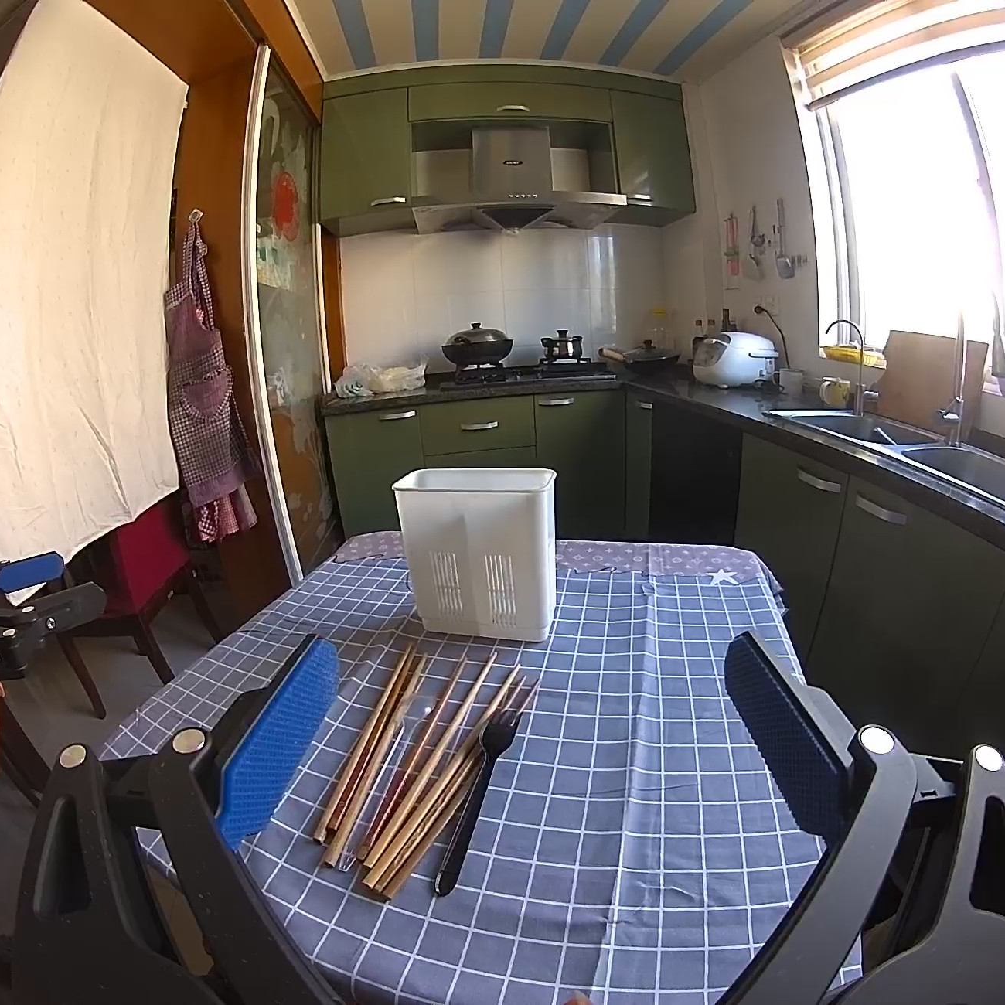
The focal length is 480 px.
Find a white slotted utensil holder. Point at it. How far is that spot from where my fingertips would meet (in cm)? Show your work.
Where the fingertips would meet: at (529, 641), depth: about 12.9 cm
White slotted utensil holder: at (480, 553), depth: about 42.7 cm
Forward = object depth - fingertip depth = 42.7 - 12.9 = 29.8 cm
Right of the fingertips: about -4.2 cm
Down from the fingertips: about 0.2 cm
Total distance = sqrt(forward^2 + right^2 + down^2) = sqrt(29.8^2 + (-4.2)^2 + 0.2^2) = 30.1 cm
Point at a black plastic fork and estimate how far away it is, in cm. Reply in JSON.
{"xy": [476, 797], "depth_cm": 28.2}
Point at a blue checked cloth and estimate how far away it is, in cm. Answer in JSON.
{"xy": [646, 735], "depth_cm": 32.8}
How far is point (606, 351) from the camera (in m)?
2.018
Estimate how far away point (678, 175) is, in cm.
180.2
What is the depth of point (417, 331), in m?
2.248
